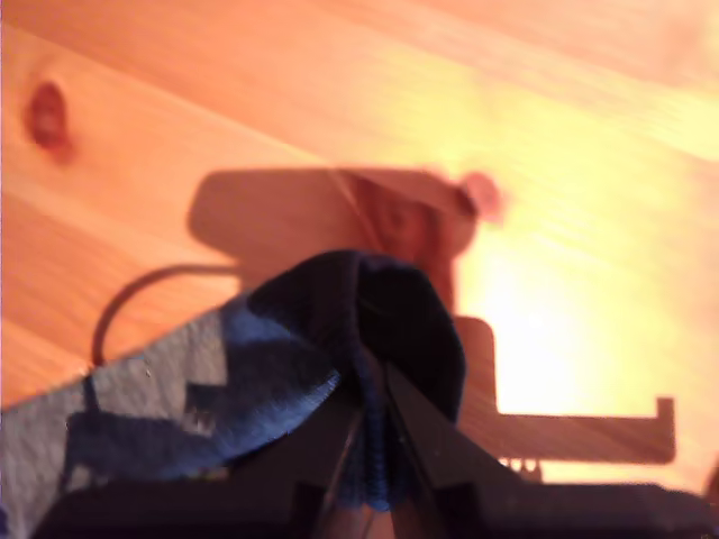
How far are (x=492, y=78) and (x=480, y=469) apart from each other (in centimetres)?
12.8

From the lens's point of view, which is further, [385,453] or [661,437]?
[661,437]

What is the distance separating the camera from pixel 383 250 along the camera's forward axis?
16.5cm

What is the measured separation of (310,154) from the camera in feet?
0.556

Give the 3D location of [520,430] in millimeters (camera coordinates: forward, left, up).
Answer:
(156, -47, -49)

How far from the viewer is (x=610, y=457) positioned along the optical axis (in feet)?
0.503

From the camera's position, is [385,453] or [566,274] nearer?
[385,453]

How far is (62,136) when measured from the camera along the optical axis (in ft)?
0.586

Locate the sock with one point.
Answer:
(224, 393)

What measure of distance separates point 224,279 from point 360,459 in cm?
8.6

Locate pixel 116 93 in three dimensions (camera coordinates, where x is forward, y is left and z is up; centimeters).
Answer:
(17.8, 8.7, 6.1)

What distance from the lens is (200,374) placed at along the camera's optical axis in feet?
0.547

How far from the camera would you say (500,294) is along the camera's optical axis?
160mm

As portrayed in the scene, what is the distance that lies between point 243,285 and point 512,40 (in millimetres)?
118

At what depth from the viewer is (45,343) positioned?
173mm

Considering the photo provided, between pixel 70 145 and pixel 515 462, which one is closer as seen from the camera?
pixel 515 462

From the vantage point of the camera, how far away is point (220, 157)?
172 millimetres

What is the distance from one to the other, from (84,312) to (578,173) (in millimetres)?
167
